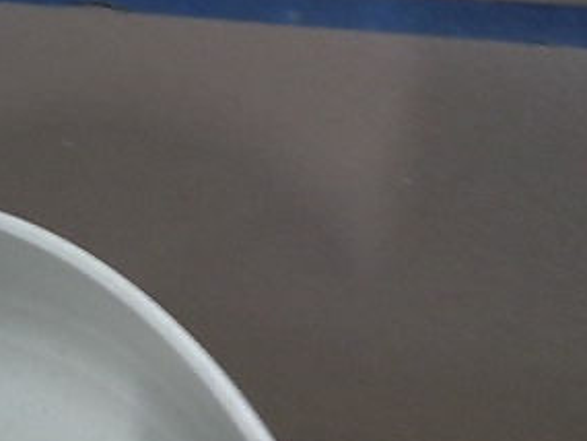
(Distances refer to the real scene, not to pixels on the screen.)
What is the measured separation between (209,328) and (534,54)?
0.104 m

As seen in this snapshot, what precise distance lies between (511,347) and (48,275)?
0.107 meters

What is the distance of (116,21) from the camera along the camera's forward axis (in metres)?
0.258

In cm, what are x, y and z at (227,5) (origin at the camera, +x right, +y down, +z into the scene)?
(-1.7, -5.5, 25.0)

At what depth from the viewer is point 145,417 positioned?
181 millimetres

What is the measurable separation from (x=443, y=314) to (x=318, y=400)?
0.037m

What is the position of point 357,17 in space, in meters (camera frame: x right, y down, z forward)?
(0.016, -0.050, 0.241)

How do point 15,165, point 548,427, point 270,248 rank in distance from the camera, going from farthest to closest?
1. point 15,165
2. point 270,248
3. point 548,427

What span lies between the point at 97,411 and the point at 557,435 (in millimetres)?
104

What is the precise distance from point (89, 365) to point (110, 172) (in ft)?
0.263

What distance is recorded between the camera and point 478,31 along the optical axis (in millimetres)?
232

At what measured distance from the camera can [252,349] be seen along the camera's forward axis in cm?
23.7

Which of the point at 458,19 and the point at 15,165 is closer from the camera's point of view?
the point at 458,19

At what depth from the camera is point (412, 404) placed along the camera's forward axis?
225mm

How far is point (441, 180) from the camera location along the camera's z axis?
0.756ft

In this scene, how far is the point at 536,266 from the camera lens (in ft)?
0.729

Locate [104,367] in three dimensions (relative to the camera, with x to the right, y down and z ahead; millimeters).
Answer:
(-37, 29, 184)

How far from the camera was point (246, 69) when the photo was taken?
24.7cm

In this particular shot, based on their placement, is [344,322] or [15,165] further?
[15,165]

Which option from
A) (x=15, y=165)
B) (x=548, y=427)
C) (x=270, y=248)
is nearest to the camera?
(x=548, y=427)

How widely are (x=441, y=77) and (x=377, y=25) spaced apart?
2.1cm

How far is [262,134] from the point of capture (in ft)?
0.799

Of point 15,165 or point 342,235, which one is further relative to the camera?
point 15,165
